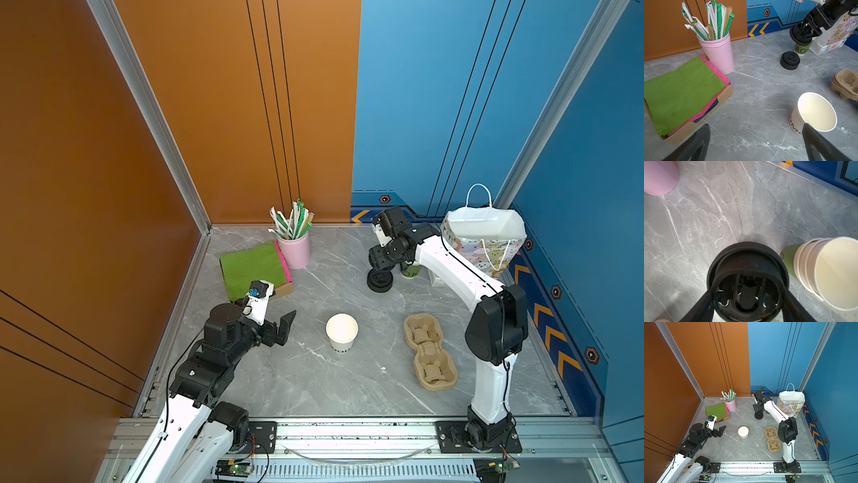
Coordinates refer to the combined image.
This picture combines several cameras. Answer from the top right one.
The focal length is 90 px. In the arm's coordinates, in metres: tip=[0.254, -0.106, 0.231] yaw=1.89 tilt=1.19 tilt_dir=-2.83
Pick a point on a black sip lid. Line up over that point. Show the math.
Black sip lid: pixel (795, 38)
Where the gripper would land: (752, 151)
Offset right in the image ~ 0.146 m
Offset up in the image ~ 0.291 m
Image right, in the arm's axes = (cos(yaw), sin(yaw)) = (cos(1.89), sin(1.89)) = (-0.314, 0.949)
Image up, in the arm's axes = (-sin(yaw), cos(yaw)) = (-0.949, -0.314)
Move = offset right * image right + offset up * image up = 0.146 * (-0.314, 0.949) + 0.291 * (-0.949, -0.314) = (-0.322, 0.047) m
Target = tip + move = (0.254, -0.106) + (-0.322, 0.047) = (-0.068, -0.059) m
Distance to move = sqrt((-0.322)**2 + 0.047**2) = 0.325 m
Already lined up (within 0.02 m)? 0.325 >= 0.02, so no
